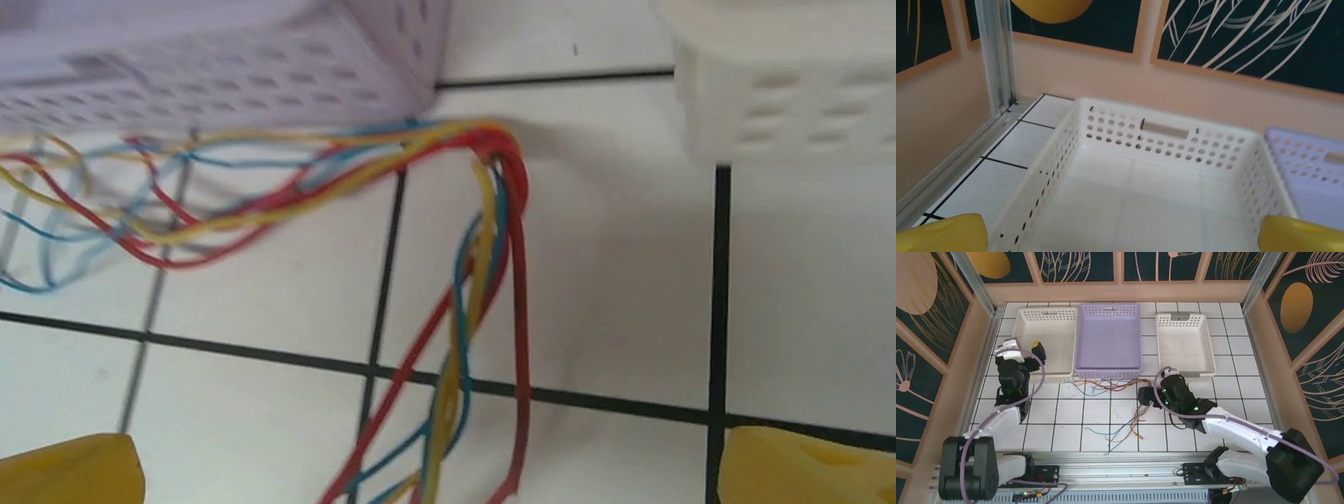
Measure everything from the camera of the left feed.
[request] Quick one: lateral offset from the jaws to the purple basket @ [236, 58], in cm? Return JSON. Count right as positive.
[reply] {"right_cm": -5.5}
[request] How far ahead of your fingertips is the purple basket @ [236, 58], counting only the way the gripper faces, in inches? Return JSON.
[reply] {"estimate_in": 4.4}
